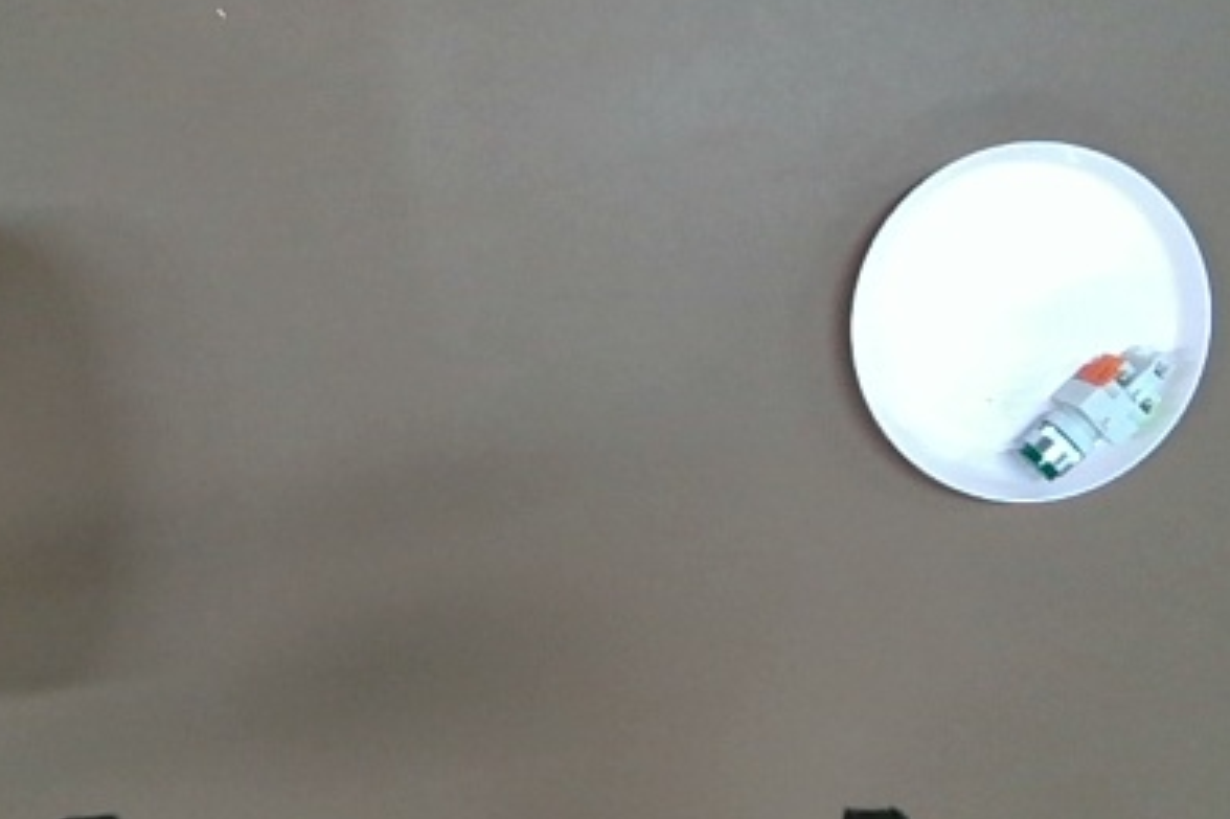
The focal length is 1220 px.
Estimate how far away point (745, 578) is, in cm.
65.3
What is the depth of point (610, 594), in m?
0.655
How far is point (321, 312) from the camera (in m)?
0.638
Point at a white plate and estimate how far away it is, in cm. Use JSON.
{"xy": [1030, 262], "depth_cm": 62.7}
